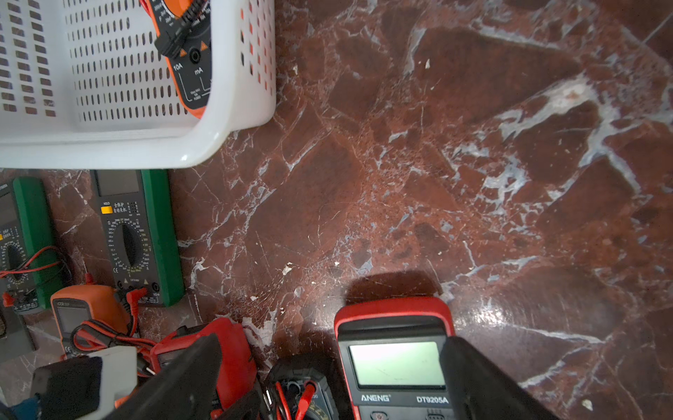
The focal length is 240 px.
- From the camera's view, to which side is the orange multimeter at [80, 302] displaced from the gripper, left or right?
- Left.
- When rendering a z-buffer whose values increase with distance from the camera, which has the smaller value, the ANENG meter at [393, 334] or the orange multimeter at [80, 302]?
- The ANENG meter.
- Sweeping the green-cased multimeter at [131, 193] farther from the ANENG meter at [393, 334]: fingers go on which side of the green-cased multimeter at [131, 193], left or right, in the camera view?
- Right.
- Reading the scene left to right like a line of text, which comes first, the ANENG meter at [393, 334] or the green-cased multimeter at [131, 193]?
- The green-cased multimeter.
